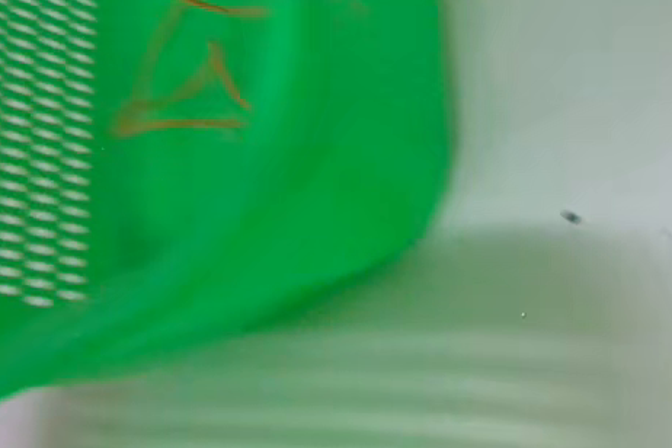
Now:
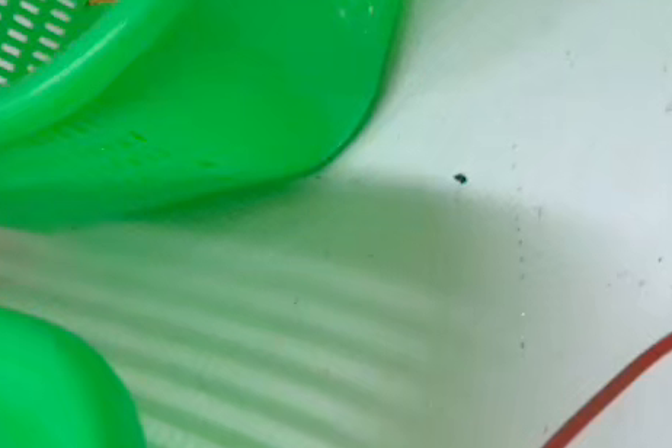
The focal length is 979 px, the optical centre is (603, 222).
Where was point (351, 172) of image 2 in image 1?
[448, 235]
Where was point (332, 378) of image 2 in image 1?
[506, 445]
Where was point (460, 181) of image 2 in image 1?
[571, 219]
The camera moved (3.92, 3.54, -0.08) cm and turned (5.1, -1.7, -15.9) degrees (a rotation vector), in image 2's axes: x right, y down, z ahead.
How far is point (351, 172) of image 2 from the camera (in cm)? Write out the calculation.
In image 1: (448, 235)
Lens distortion: small
Without the rotation = (448, 235) rotated by (-5.1, 1.7, 15.9) degrees = (467, 282)
Shift in x = 467 - 351 = 116 px
Pixels from centre = 467 - 603 = -136 px
Depth = (focal length * move right - pixels from centre * move ahead) / shift = (979 * 3.92 - (-136) * (-0.08)) / 116 = (3837.68 - 10.88) / 116 = 3826.8 / 116 = 33.0 cm
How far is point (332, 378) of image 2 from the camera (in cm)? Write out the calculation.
In image 1: (506, 445)
Lens distortion: small, but non-square pixels can throw off triangulation
Estimated depth ~ 28.4 cm
